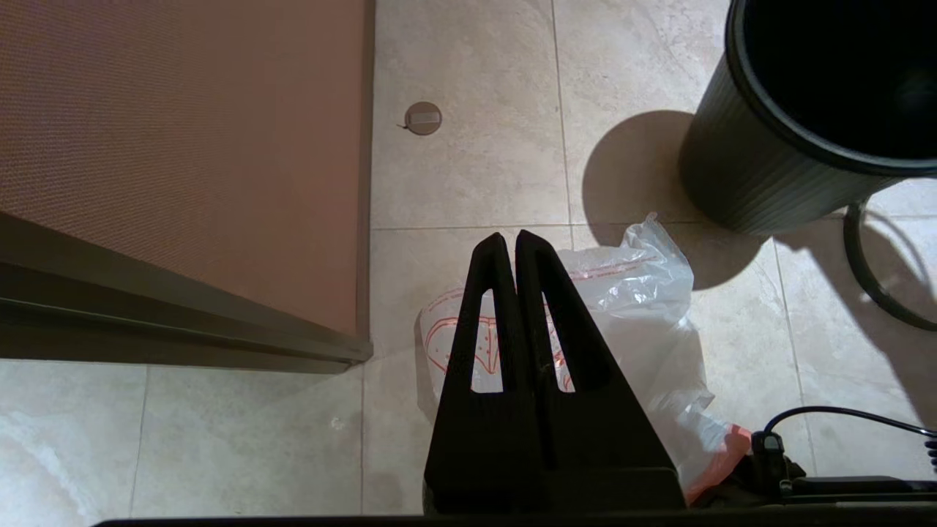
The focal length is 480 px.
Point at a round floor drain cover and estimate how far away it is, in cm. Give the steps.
Pixel: (424, 116)
Endpoints: (405, 118), (441, 118)
Span in the image = 441 - 405 = 36 px
Physical span ≈ 5.6 cm
Distance from the camera = focal length × physical span / span in the image = 480 × 5.6 / 36 = 74.7 cm
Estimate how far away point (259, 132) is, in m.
0.342
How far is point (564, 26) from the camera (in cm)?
79.1
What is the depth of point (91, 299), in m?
0.195
